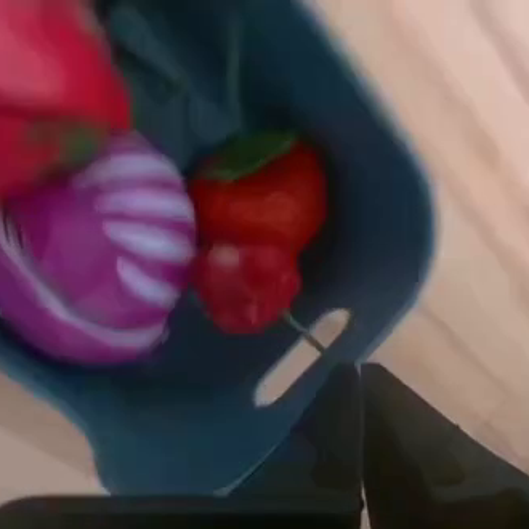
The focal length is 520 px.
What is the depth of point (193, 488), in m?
0.12
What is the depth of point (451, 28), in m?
0.18
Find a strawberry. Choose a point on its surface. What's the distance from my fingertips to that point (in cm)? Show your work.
Where the fingertips would meet: pixel (362, 381), depth ≈ 10.9 cm
Strawberry: pixel (246, 279), depth ≈ 12.9 cm
Ahead = object depth − fingertip depth = 12.9 − 10.9 = 2.0 cm
Right of the fingertips ≈ -2.7 cm
Down from the fingertips ≈ -2.2 cm
Distance = √(ahead² + right² + down²) = √(2.0² + (-2.7)² + (-2.2)²) = 4.0 cm
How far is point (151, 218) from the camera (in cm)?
11.3
